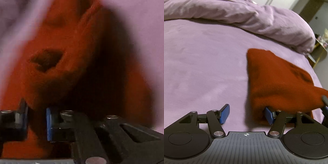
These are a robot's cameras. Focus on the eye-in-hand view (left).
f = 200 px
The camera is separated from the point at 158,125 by 151 mm.
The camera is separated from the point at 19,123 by 94 mm.
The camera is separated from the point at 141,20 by 204 mm.
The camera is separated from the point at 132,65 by 181 mm.
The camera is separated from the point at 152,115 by 159 mm.
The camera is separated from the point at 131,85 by 167 mm.
